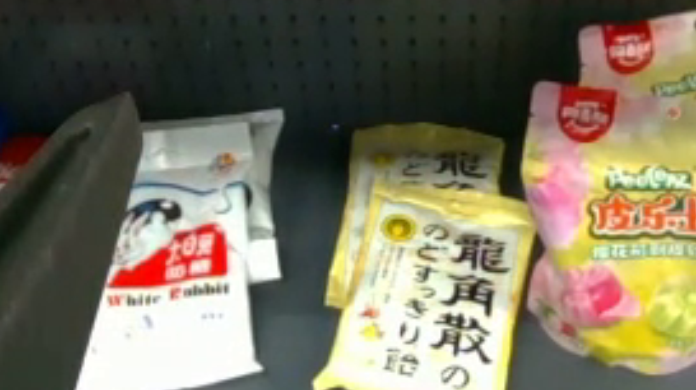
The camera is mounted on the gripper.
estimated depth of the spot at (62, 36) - 74.9cm
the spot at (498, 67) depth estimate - 72.4cm
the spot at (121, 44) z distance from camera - 74.9cm
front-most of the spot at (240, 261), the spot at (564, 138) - The spot at (564, 138)
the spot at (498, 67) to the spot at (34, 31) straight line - 41.0cm
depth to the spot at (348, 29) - 71.6cm
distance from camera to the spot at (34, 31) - 74.8cm
